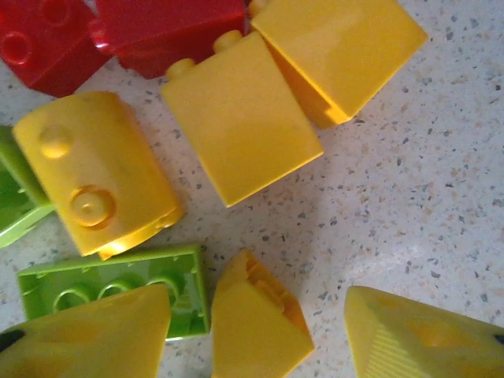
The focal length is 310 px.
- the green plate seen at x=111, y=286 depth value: 10.9 cm
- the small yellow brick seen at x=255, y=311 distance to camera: 9.0 cm
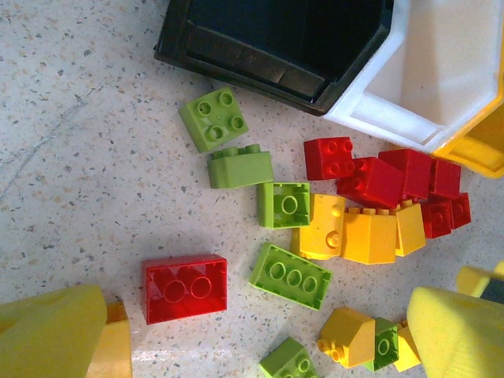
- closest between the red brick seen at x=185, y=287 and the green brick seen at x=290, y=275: the red brick
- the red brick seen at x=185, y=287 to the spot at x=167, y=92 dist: 12.2 cm
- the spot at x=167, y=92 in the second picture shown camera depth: 19.7 cm
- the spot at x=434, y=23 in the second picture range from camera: 27.9 cm
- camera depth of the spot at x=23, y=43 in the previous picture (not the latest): 9.1 cm
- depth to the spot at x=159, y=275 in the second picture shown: 17.2 cm
